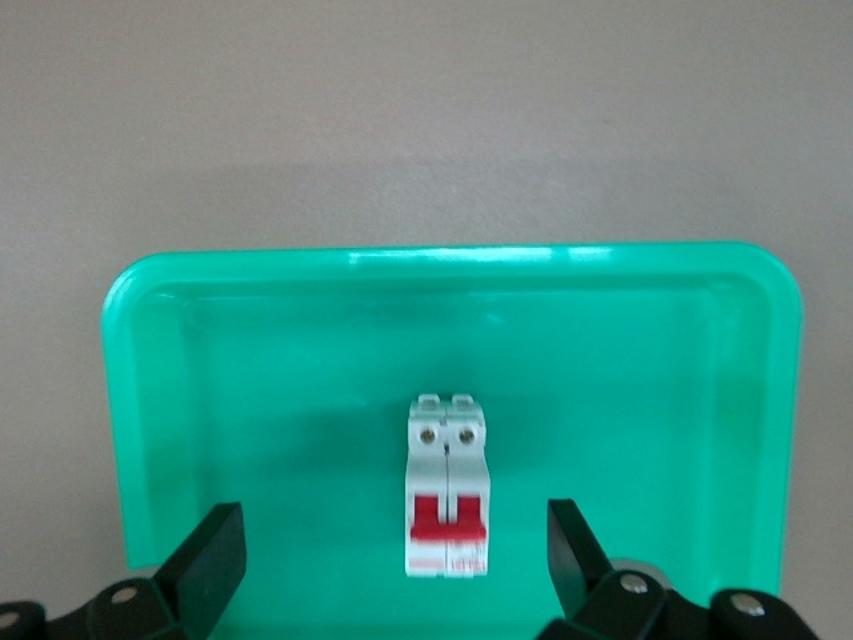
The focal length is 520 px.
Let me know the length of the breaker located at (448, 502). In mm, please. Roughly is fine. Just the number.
79

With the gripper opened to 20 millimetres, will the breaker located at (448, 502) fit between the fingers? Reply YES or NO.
NO

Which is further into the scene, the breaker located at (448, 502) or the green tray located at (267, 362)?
green tray

